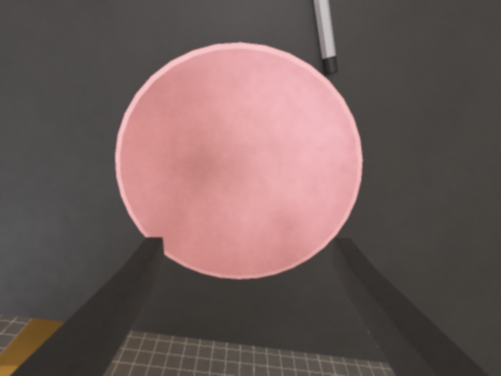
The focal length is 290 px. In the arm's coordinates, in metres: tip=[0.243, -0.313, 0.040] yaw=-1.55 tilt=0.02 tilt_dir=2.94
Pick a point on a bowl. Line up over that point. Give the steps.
Bowl: at (239, 161)
Going straight down, the gripper lands at: (248, 160)
Gap right in the picture ~ -0.008 m
Gap up in the picture ~ -0.001 m
Picture right, in the arm's axes = (cos(yaw), sin(yaw)) = (cos(-1.55), sin(-1.55)) = (0.021, -1.000)
Picture up, in the arm's axes = (-sin(yaw), cos(yaw)) = (1.000, 0.021)
Move = gap right * picture right + gap up * picture up = -0.008 * (0.021, -1.000) + (-0.001) * (1.000, 0.021) = (-0.001, 0.008) m
Target = tip + move = (0.243, -0.313) + (-0.001, 0.008) = (0.242, -0.305) m
Length of the move = sqrt((-0.001)**2 + 0.008**2) = 0.008 m
Lined up before moving (within 0.02 m)? 0.008 < 0.02, so yes
